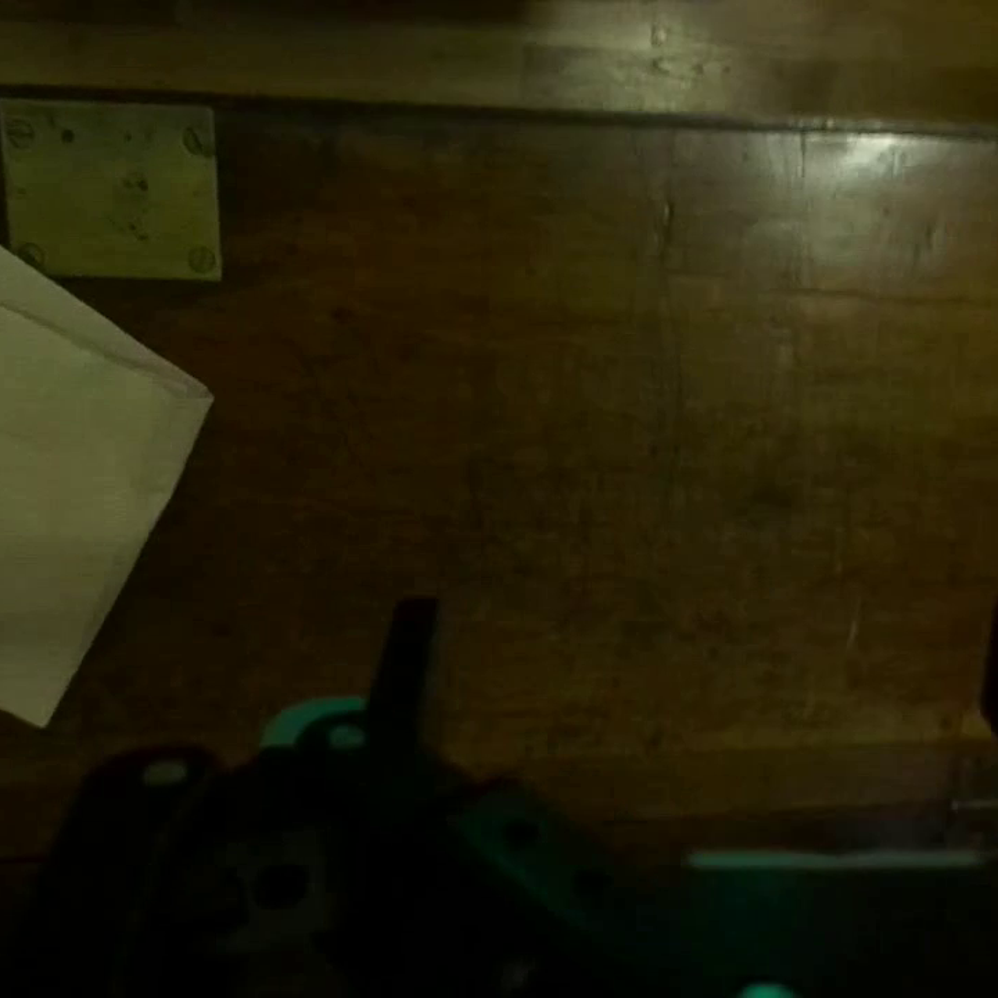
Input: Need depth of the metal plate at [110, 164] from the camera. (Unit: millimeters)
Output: 400
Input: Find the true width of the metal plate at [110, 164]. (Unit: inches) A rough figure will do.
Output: 3
